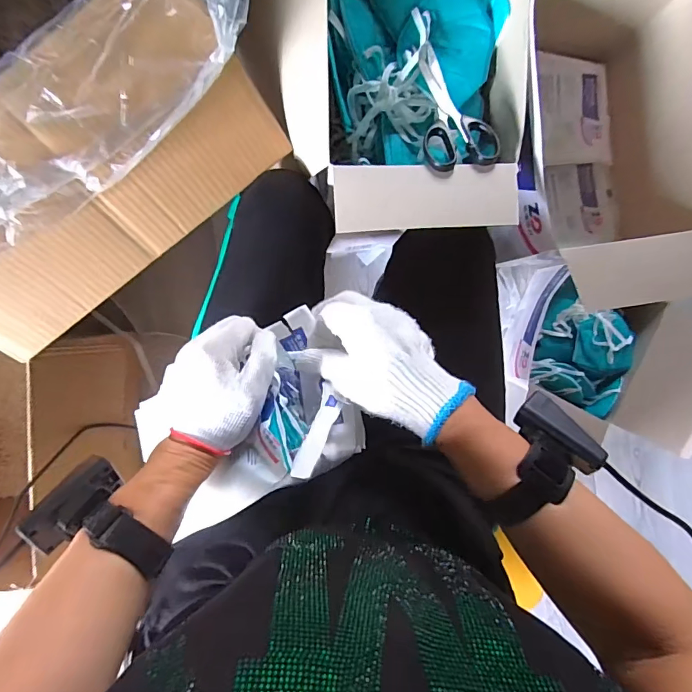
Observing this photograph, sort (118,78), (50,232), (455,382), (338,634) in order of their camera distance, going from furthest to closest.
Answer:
1. (50,232)
2. (118,78)
3. (455,382)
4. (338,634)

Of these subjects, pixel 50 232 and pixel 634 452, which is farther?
pixel 634 452

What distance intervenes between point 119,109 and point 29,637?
1.360 ft

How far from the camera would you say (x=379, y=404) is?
1.112 ft

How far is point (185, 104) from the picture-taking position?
39.0 cm

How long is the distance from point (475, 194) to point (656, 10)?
34.8 centimetres

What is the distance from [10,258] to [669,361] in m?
1.276

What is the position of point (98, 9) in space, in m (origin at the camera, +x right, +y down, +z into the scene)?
(-0.209, -0.283, 0.363)

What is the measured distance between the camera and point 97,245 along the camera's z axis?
45.7cm

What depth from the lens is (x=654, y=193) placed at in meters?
0.550

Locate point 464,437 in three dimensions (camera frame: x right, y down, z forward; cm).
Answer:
(8.7, 6.7, 31.7)

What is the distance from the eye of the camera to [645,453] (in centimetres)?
111.6

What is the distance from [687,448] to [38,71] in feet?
3.923

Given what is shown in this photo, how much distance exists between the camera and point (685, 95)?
485mm

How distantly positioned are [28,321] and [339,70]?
1.448ft

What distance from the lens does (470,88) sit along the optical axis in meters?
0.489

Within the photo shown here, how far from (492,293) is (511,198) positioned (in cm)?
13.1

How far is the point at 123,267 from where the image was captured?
1.574 ft

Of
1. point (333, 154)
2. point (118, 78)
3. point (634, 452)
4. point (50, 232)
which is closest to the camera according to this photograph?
point (118, 78)

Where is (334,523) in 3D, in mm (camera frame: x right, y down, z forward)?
(-9, 144, 350)

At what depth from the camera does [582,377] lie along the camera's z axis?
87.0 cm

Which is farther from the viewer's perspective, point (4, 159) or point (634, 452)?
point (634, 452)

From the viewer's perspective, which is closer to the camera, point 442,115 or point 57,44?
point 57,44
